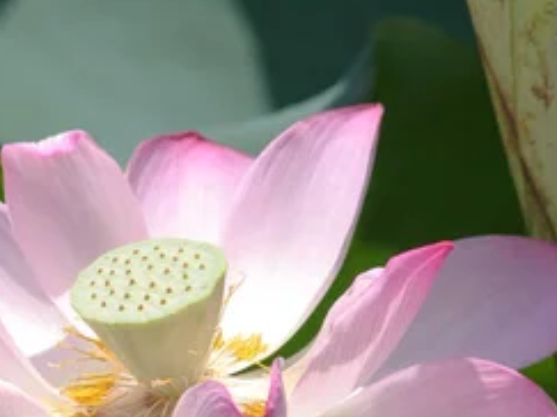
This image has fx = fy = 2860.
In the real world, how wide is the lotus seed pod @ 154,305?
About 4.2 cm.

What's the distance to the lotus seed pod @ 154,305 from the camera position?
That's 80.5 cm.

